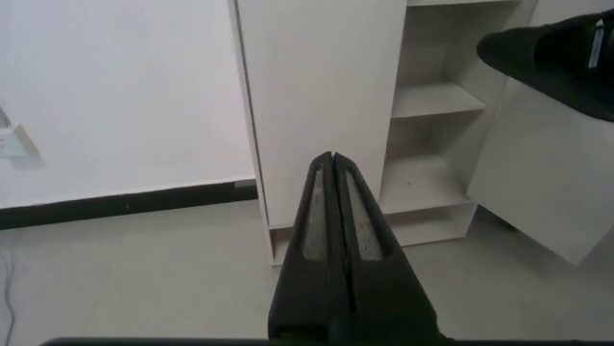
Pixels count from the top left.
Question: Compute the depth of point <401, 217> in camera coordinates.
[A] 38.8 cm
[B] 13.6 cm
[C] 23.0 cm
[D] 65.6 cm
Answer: D

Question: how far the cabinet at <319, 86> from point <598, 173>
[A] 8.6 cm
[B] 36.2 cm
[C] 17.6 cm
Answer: B

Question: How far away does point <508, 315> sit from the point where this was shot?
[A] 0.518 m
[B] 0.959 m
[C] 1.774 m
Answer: A

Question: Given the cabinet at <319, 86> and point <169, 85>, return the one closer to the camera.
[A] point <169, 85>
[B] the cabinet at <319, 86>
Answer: B

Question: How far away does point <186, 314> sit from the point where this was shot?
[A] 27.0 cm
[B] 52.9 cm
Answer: B

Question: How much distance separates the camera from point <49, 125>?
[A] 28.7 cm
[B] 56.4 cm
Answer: B

